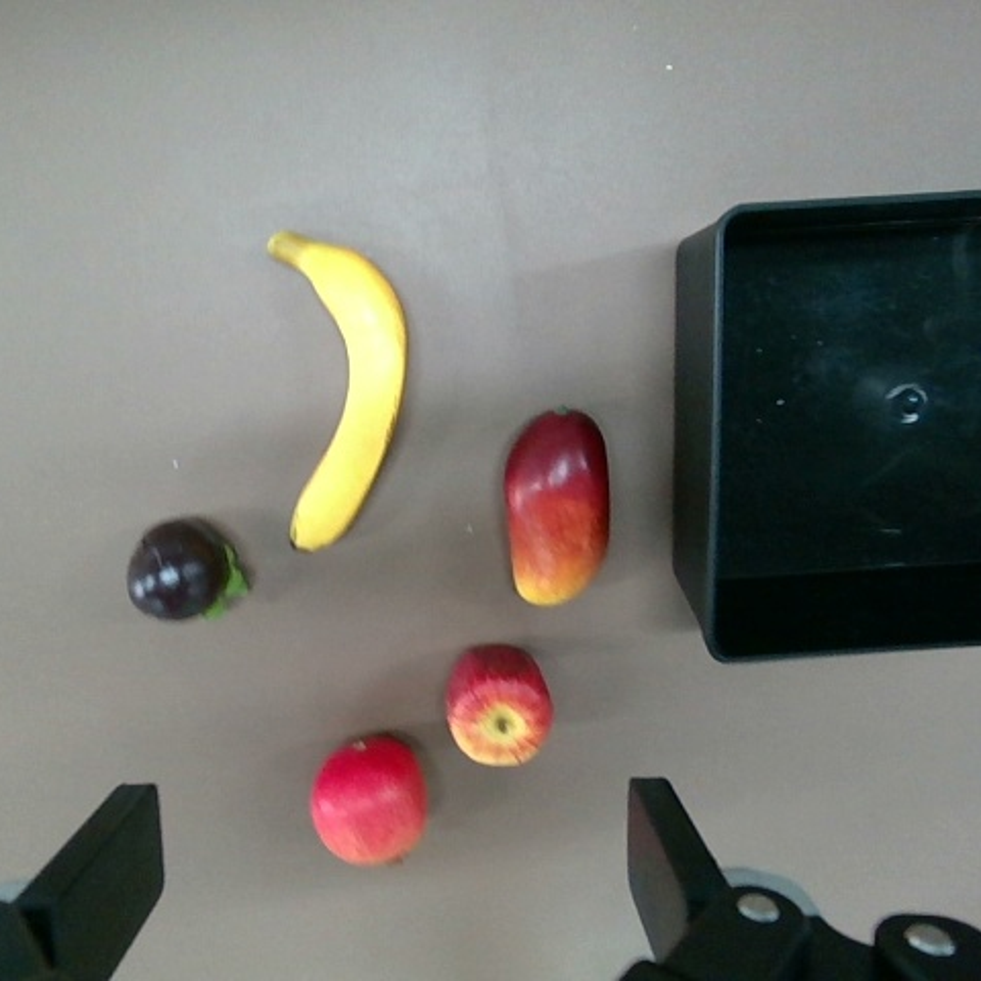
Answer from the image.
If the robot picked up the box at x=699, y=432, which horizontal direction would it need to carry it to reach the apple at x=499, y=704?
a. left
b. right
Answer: a. left
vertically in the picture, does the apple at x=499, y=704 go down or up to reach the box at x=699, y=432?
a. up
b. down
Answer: a. up
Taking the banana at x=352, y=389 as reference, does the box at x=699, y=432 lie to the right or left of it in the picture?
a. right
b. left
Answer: a. right
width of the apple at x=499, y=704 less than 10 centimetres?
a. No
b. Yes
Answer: b. Yes
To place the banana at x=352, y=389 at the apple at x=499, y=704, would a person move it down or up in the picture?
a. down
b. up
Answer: a. down
